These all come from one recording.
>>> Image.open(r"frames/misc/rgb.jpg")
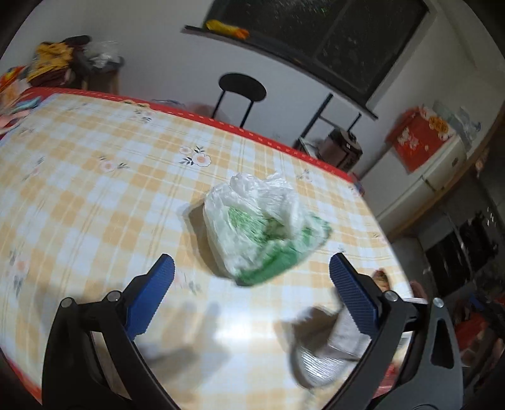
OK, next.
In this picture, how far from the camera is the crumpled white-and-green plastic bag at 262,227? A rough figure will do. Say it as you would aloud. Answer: twenty-five centimetres
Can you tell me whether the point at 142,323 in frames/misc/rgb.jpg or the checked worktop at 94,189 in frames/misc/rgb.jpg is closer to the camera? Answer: the point at 142,323 in frames/misc/rgb.jpg
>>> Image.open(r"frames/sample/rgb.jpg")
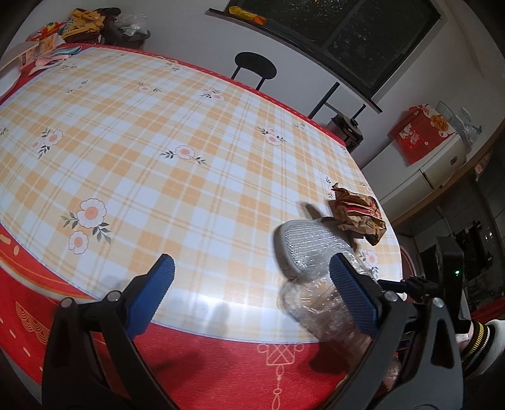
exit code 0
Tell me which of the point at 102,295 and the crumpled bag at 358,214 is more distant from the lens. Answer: the crumpled bag at 358,214
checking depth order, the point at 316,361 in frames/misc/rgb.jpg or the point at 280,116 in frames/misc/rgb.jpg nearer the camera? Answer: the point at 316,361 in frames/misc/rgb.jpg
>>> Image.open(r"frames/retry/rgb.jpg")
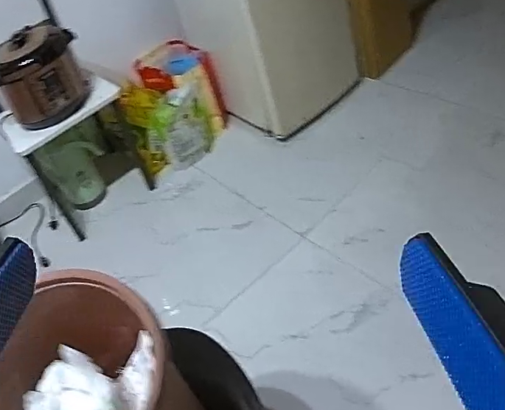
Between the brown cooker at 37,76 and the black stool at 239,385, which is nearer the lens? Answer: the black stool
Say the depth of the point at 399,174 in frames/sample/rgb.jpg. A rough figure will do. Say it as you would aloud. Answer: one hundred thirty-one centimetres
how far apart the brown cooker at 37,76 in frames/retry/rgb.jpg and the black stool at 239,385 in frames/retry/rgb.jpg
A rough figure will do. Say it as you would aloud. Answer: one hundred centimetres
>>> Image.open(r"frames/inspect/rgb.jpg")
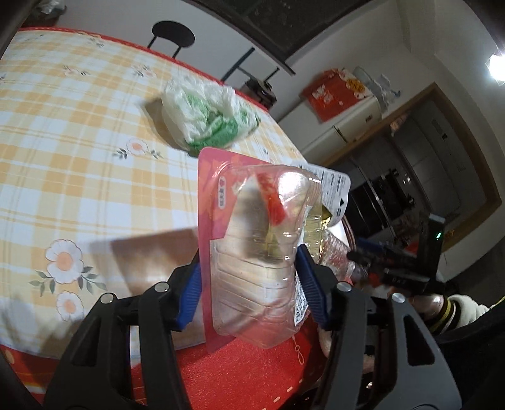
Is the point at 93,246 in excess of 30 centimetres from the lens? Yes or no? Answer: no
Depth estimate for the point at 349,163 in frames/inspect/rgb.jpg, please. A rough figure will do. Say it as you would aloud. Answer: two hundred eighty-three centimetres
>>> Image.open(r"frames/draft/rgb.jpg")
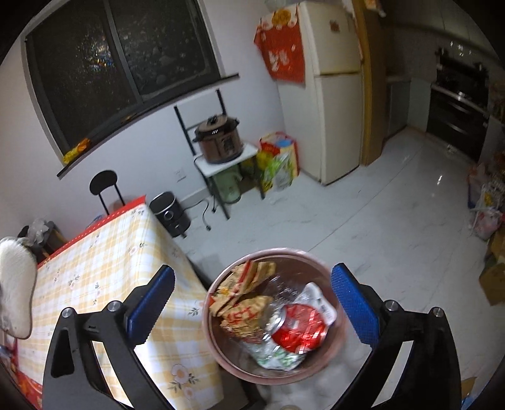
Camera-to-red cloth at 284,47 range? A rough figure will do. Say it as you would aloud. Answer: ninety-three centimetres
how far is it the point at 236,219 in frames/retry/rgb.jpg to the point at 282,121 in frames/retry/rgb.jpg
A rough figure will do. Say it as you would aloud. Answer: forty centimetres
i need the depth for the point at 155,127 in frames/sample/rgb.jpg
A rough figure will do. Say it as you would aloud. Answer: twenty-eight centimetres
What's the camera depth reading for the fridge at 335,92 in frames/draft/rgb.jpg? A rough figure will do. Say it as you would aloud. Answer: ninety-eight centimetres
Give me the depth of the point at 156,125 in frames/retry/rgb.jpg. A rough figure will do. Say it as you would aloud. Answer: one hundred fifty-four centimetres
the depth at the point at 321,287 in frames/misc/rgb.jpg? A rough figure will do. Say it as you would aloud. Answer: twenty-nine centimetres
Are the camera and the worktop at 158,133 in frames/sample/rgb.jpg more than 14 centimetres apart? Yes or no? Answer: yes
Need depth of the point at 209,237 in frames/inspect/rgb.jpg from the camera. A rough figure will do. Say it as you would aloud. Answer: eleven centimetres
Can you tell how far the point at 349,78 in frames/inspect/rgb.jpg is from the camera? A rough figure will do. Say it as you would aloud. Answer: one hundred thirty-eight centimetres
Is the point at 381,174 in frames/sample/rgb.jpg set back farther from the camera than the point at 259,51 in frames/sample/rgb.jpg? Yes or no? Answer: yes
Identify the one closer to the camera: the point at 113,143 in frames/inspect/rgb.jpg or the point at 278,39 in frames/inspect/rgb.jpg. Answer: the point at 113,143 in frames/inspect/rgb.jpg
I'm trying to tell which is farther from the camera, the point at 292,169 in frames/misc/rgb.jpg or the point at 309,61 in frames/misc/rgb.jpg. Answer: the point at 309,61 in frames/misc/rgb.jpg
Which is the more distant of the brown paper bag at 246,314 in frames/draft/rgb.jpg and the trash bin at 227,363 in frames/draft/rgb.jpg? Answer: the brown paper bag
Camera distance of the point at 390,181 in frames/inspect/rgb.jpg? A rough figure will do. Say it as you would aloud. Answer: three hundred four centimetres
